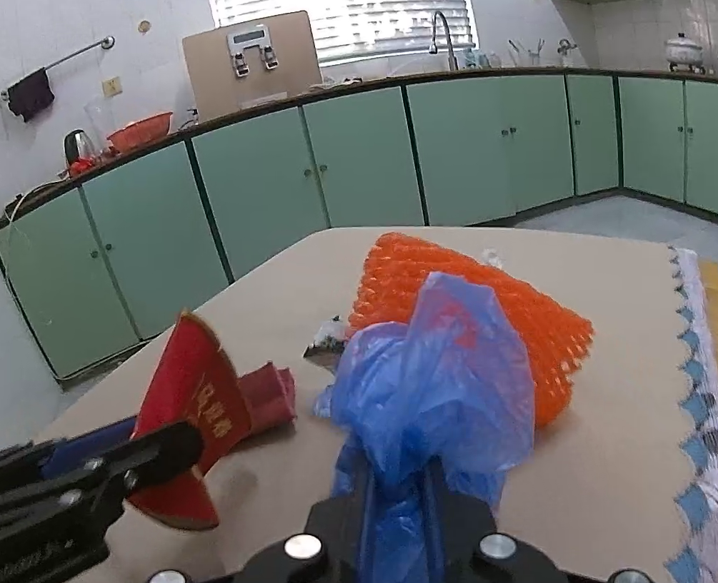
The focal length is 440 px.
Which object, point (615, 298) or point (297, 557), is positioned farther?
point (615, 298)

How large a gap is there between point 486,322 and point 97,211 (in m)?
1.685

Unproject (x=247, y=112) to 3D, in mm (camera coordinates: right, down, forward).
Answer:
(-424, -680, 1516)

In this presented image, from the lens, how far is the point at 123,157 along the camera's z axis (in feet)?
4.585

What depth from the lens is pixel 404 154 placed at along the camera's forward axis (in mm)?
1771

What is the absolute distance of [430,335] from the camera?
0.399ft

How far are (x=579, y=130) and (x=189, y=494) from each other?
241.9 cm

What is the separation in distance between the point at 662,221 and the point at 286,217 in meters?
1.769

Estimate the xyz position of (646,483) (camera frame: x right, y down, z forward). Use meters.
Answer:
(0.144, 0.093, 0.169)

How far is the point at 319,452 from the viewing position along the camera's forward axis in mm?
256

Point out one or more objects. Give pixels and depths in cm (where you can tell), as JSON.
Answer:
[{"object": "blue bag", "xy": [434, 389], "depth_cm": 11.3}, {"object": "orange net", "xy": [536, 325]}]

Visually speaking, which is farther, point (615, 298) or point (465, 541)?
point (615, 298)

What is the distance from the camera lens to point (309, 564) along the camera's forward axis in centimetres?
6.9

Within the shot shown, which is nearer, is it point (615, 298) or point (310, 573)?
point (310, 573)

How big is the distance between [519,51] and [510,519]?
2.794 m

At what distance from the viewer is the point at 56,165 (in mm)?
1658

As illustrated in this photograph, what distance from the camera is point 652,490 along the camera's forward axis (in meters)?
0.164

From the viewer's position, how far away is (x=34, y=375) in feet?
4.781
